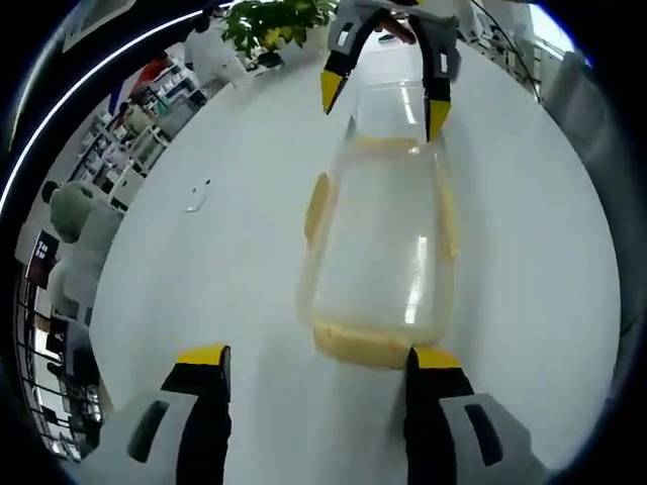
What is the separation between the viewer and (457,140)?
173 mm

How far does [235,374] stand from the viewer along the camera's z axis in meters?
0.156

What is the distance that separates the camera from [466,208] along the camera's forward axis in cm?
14.4

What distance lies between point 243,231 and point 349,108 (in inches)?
9.02

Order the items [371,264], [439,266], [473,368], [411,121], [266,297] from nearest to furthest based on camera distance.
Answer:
[473,368] < [439,266] < [371,264] < [266,297] < [411,121]

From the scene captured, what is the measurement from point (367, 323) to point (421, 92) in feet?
1.072

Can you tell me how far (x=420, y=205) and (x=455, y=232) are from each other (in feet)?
0.124

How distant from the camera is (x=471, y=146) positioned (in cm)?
16.4

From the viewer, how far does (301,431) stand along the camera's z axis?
0.385 ft

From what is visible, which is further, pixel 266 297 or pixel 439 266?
pixel 266 297

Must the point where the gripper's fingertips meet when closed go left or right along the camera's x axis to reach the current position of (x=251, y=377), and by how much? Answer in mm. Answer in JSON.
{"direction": "left", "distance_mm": 55}

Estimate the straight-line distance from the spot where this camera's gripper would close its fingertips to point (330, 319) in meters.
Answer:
0.028

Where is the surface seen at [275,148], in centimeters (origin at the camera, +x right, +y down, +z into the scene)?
(-6.2, -14.6, 27.5)

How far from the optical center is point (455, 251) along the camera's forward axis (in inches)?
5.33

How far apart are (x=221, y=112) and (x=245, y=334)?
66.3 cm

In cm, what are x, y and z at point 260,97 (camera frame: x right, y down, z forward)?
(-15.4, -39.9, 43.6)

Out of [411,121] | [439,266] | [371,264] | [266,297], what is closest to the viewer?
[439,266]

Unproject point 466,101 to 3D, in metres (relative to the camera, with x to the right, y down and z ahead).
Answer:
(0.210, -0.213, 0.193)

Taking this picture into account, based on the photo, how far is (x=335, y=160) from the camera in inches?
8.60

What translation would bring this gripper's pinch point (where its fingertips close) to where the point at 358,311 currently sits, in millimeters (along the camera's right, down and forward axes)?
(30, -7, 21)

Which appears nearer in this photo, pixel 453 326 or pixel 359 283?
pixel 453 326

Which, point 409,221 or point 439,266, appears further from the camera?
point 409,221

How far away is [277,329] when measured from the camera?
161mm

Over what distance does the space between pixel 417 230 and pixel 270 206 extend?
0.490ft

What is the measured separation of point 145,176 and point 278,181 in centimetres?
281.6

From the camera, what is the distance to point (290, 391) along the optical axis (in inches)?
5.33

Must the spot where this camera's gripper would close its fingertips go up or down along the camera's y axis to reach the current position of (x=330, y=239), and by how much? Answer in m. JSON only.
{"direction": "up", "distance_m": 0.059}
